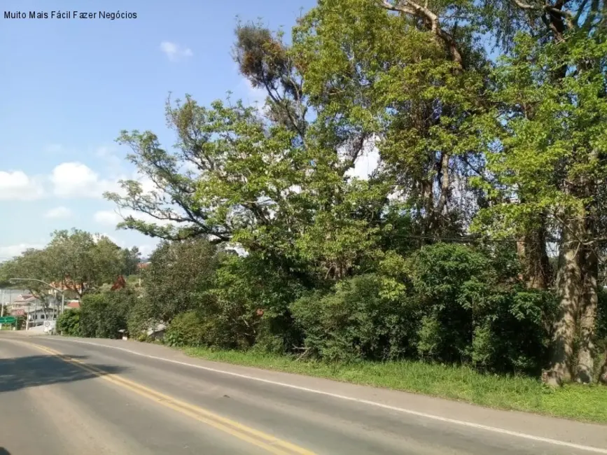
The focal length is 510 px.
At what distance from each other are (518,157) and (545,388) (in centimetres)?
525

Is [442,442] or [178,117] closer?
[442,442]

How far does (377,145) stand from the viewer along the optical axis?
1752 centimetres

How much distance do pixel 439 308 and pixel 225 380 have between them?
6197 millimetres

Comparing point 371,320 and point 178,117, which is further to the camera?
point 178,117

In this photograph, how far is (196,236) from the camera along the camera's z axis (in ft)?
92.1

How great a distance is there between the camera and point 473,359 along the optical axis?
13.2 m

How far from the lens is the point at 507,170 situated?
11133 mm

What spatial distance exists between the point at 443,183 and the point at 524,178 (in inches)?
318

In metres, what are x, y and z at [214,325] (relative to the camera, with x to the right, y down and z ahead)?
(-4.23, 4.68, 24.05)

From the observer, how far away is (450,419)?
849 cm

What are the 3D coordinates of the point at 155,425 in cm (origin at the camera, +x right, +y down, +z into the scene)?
(-235, 316, 805)

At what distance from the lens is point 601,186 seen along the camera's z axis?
12.2 metres

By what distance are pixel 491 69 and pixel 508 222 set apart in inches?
212

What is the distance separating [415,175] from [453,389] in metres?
8.58

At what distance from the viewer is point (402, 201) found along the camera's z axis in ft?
59.3

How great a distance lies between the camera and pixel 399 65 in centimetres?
1762

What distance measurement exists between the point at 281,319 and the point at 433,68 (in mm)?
10623

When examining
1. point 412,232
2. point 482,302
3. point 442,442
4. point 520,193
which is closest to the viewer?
point 442,442

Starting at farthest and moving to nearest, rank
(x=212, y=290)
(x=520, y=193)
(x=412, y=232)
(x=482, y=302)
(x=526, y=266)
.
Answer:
(x=212, y=290) → (x=412, y=232) → (x=526, y=266) → (x=482, y=302) → (x=520, y=193)

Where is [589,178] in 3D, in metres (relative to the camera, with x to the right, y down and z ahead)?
(6.39, -1.10, 11.28)

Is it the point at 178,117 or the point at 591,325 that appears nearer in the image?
the point at 591,325

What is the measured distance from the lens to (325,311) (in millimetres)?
16500
